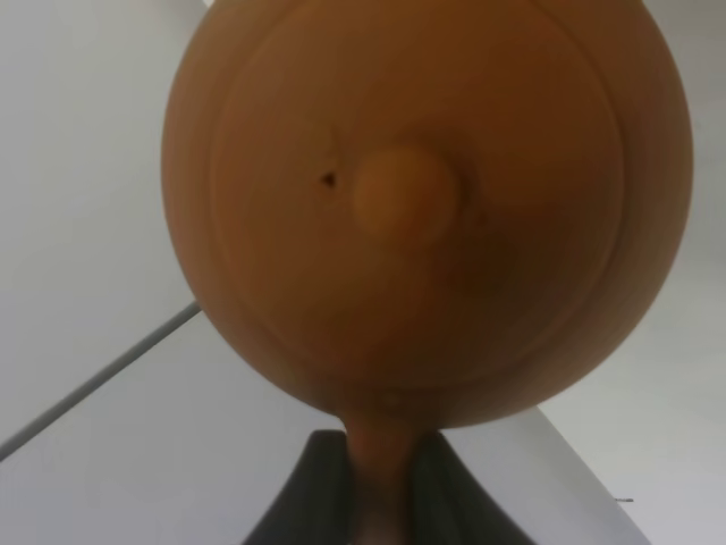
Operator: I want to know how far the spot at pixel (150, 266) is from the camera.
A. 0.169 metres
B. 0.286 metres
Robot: B
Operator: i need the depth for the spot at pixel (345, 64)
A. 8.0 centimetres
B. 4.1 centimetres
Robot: A
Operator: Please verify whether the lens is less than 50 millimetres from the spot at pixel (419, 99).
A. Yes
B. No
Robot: B
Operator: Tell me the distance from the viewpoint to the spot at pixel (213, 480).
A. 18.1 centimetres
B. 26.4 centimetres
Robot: B
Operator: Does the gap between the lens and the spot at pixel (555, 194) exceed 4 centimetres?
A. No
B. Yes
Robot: B
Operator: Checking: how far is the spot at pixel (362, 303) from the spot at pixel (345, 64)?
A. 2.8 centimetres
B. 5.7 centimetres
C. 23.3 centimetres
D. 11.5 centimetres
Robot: A
